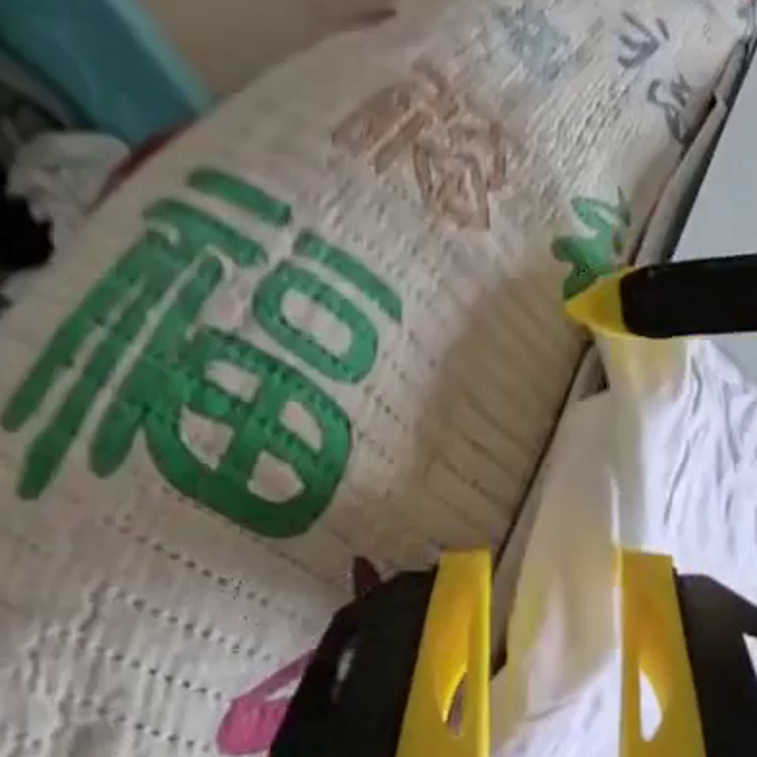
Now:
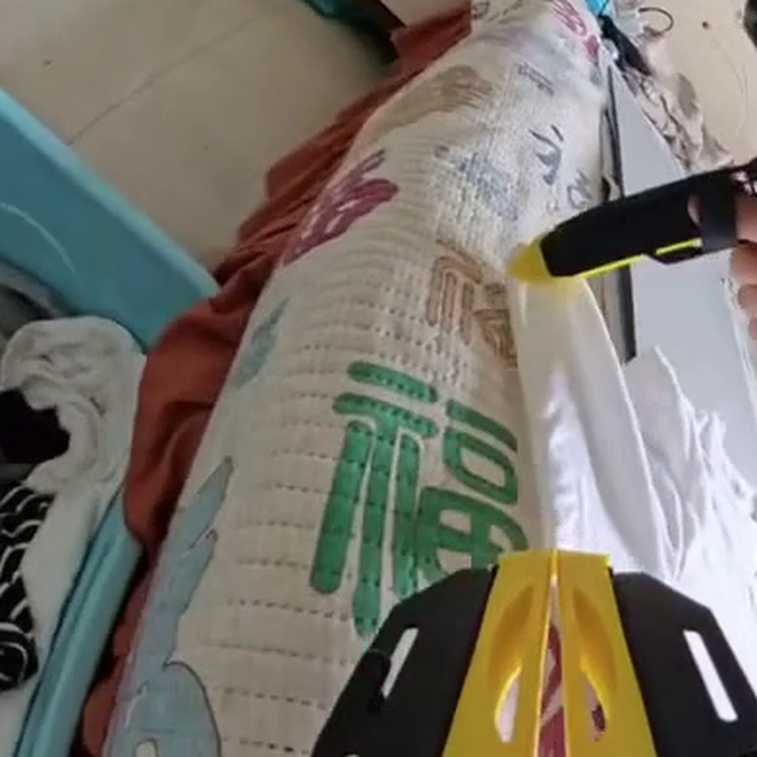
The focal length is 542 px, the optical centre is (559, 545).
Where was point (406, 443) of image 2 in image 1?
[213, 272]
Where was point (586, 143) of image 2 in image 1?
[701, 56]
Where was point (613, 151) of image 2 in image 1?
[737, 75]
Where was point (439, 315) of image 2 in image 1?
[357, 139]
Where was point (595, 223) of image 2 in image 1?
moved
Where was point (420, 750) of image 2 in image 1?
on the gripper
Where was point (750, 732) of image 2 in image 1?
on the gripper
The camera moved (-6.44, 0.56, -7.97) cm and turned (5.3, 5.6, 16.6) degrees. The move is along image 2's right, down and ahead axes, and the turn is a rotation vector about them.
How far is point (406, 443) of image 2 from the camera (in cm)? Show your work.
In image 1: (213, 272)
Lens distortion: too large to triangulate
Depth: about 19.2 cm
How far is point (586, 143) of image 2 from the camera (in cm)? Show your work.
In image 1: (701, 56)
Lens distortion: too large to triangulate
Depth: about 48.7 cm
